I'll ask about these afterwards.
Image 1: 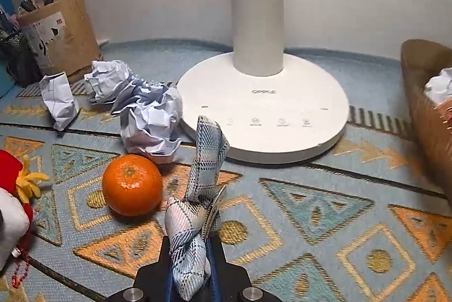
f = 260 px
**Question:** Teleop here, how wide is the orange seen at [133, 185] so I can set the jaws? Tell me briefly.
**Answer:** 1.5 inches, roughly.

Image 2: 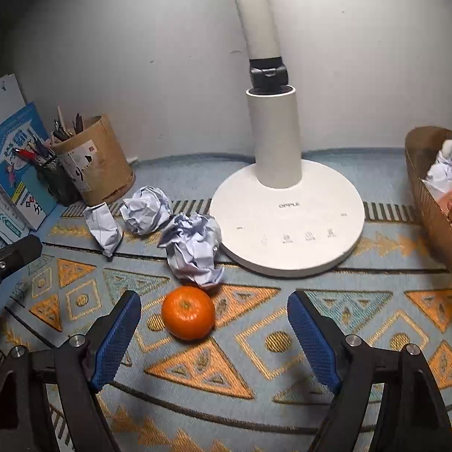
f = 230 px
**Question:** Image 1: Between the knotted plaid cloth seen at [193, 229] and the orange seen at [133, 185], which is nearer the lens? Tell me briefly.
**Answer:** the knotted plaid cloth

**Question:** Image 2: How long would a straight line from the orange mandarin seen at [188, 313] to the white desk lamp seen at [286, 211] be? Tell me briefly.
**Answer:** Estimated: 5.1 inches.

